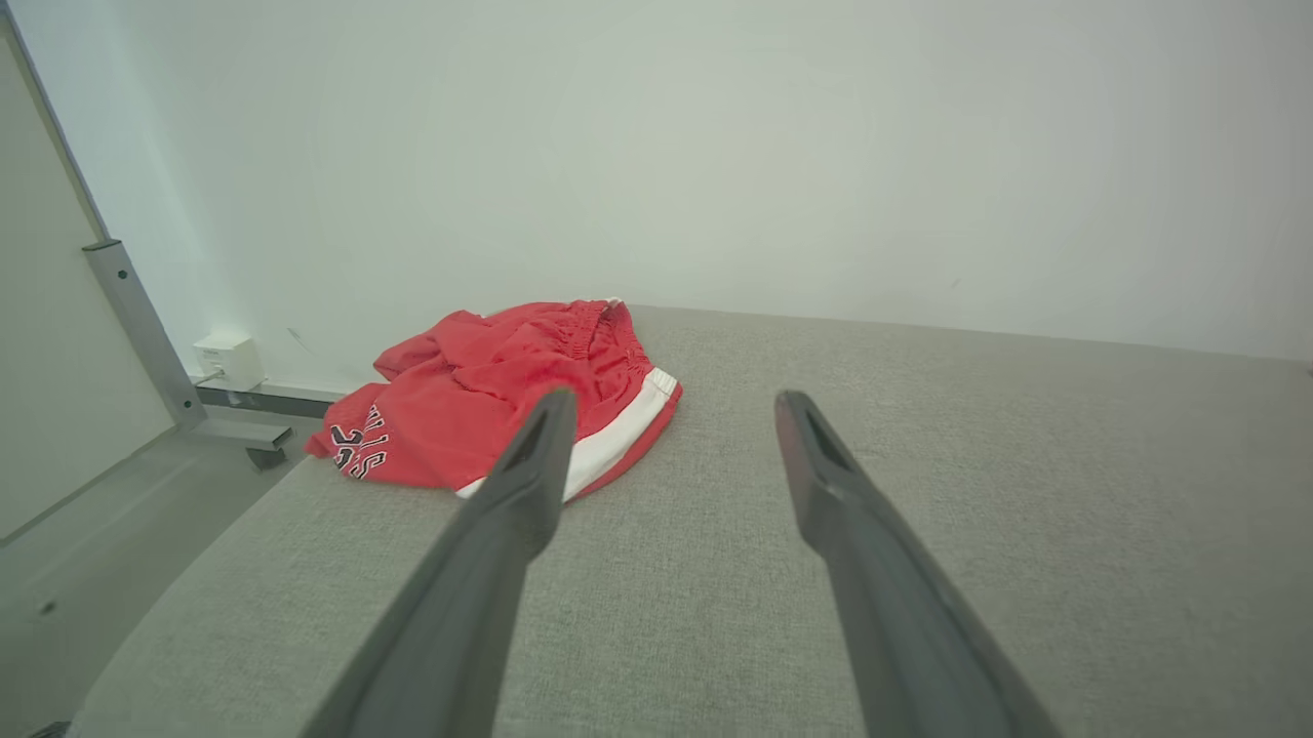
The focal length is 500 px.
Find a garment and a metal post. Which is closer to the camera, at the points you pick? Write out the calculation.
Garment: at (492, 394), depth: about 33.7 cm
Metal post: at (138, 328), depth: about 69.0 cm
Compare the depths: 33.7 < 69.0
Closer to the camera: garment
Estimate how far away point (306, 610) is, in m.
0.230
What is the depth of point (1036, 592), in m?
0.225
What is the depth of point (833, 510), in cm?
8.0
